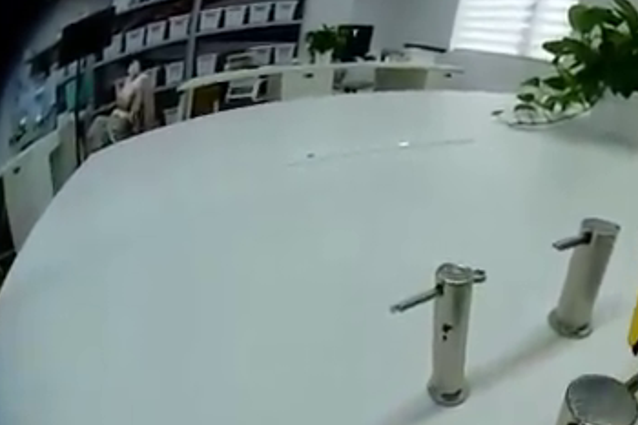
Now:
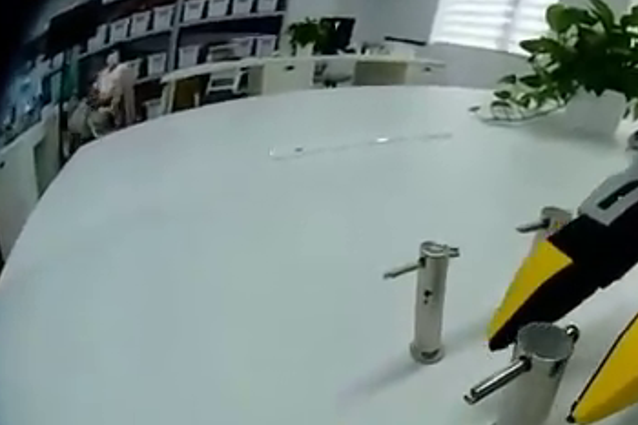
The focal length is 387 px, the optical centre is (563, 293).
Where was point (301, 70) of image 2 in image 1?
[320, 77]
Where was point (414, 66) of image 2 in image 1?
[434, 72]
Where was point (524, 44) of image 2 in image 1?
[547, 46]
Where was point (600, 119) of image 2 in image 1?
[627, 122]
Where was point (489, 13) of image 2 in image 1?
[508, 19]
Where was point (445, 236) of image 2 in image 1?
[467, 257]
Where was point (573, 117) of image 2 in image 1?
[599, 121]
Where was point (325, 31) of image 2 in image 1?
[343, 39]
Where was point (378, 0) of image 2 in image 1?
[396, 8]
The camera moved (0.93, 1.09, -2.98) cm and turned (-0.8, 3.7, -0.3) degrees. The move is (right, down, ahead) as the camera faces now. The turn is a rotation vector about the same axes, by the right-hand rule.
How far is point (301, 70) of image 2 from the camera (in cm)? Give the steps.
Match in image 1: (320, 77)
Lens distortion: too large to triangulate
Depth by eye ~ 187.1 cm
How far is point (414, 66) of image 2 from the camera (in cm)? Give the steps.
Match in image 1: (434, 72)
Lens distortion: too large to triangulate
Depth by eye ~ 254.7 cm
